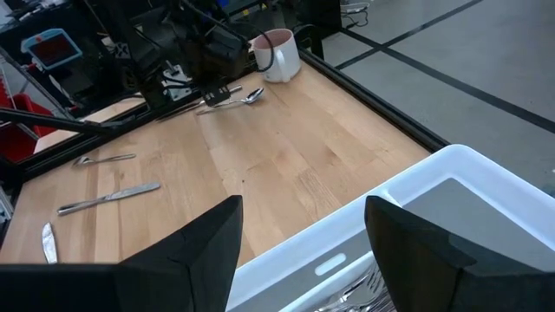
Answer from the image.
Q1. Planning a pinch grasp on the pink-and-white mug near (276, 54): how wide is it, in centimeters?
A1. ~9.8 centimeters

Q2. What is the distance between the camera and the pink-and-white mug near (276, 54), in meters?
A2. ~0.596 meters

